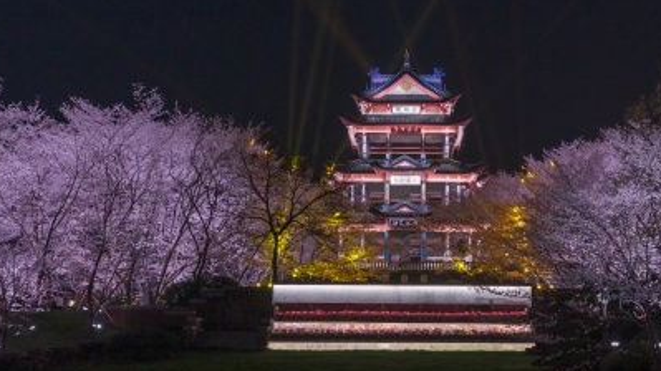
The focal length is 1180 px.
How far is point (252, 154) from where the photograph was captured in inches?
2077

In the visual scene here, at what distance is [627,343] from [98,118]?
2342 centimetres

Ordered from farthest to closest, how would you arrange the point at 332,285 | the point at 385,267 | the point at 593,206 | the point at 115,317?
the point at 385,267, the point at 332,285, the point at 115,317, the point at 593,206

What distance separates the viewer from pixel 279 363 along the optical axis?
1314 inches

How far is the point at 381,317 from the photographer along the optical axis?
42.3 meters

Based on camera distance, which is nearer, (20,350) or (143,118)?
(20,350)

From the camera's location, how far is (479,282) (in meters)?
47.5

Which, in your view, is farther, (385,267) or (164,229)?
(385,267)

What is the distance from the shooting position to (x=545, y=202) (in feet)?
138

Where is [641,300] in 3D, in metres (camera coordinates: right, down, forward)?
(7.44, 2.76, 27.86)

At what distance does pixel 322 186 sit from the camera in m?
58.7

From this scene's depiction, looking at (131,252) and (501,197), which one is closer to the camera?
(131,252)

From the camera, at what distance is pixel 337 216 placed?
57219 mm

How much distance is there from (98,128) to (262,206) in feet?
34.5

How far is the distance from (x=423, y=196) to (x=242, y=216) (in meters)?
30.3

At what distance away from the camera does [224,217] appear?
156 feet

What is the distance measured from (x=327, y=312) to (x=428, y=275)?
14.1m

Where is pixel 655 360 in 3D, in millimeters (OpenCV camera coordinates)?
(7627, 4118, 27409)

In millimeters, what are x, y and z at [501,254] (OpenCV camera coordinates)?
(7324, 2960, 50421)

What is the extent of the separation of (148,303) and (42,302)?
5.16 m

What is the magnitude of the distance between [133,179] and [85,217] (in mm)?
2418

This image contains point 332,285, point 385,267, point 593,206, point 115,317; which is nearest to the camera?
point 593,206

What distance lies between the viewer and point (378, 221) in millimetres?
73063
